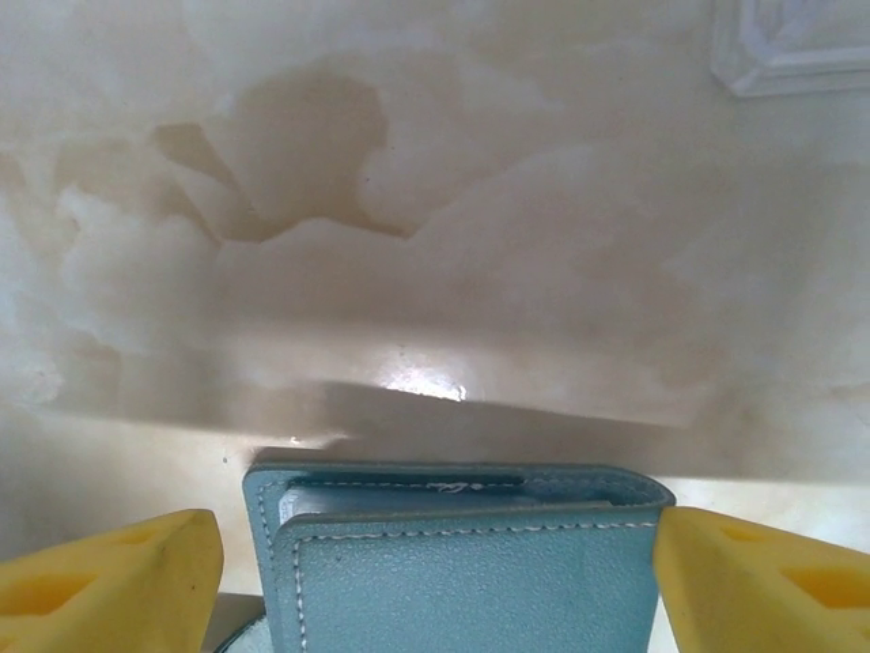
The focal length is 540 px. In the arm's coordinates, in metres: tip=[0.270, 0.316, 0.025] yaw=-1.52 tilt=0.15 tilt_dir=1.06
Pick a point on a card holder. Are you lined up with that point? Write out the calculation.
Card holder: at (418, 558)
Going straight down, the gripper lands at: (439, 532)
Error right in the image ≈ -0.003 m
Error up in the image ≈ -0.005 m
Image right, in the arm's axes = (cos(yaw), sin(yaw)) = (cos(-1.52), sin(-1.52)) = (0.051, -0.999)
Image up, in the arm's axes = (-sin(yaw), cos(yaw)) = (0.999, 0.051)
Move = error right * image right + error up * image up = -0.003 * (0.051, -0.999) + (-0.005) * (0.999, 0.051) = (-0.005, 0.003) m
Target = tip + move = (0.270, 0.316) + (-0.005, 0.003) = (0.265, 0.319) m
Length of the move = sqrt((-0.005)^2 + 0.003^2) = 0.006 m
Lined up (within 0.02 m)? 0.006 < 0.02, so yes
